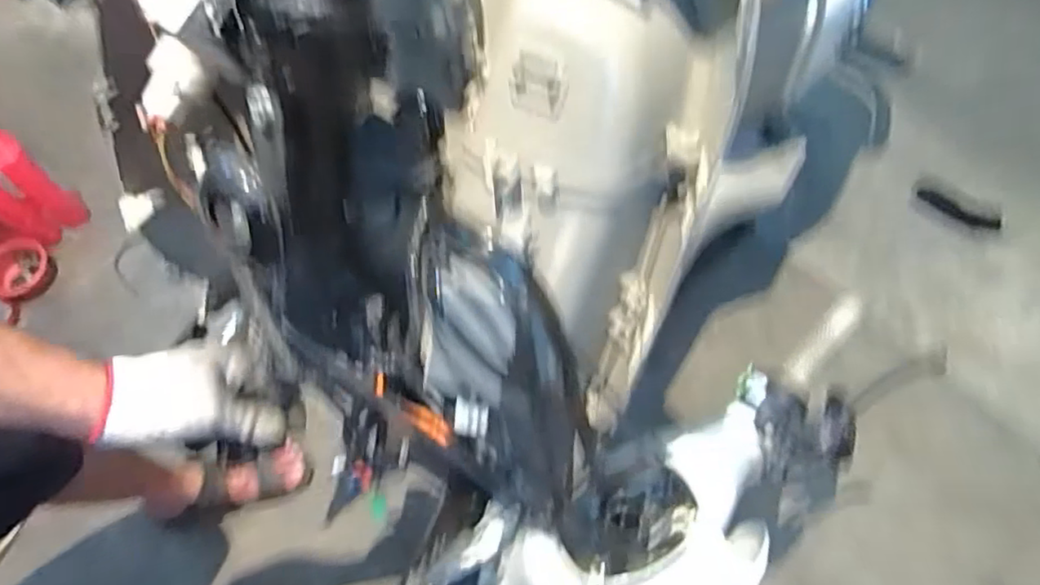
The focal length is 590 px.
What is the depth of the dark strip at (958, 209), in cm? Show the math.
Edges: (915, 193), (1001, 229)
Physical size ≈ 22.2 cm
Size in the image = sqrt((1001 - 915)^2 + (229 - 193)^2) = 93 px
Depth = focal length * physical size / size in the image = 590 * 22.2 / 93 = 140.8 cm
